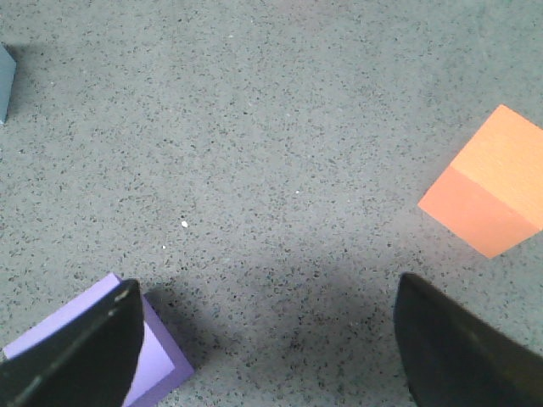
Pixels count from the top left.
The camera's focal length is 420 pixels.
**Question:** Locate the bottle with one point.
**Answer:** No bottle visible

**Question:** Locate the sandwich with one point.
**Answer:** Not in frame

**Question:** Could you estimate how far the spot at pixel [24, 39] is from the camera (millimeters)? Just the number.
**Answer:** 360

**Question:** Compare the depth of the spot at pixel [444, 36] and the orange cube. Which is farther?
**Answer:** spot at pixel [444, 36]

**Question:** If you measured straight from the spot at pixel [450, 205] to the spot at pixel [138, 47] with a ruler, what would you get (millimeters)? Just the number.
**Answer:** 278

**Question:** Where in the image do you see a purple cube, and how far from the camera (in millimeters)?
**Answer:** [148, 356], 202 millimetres

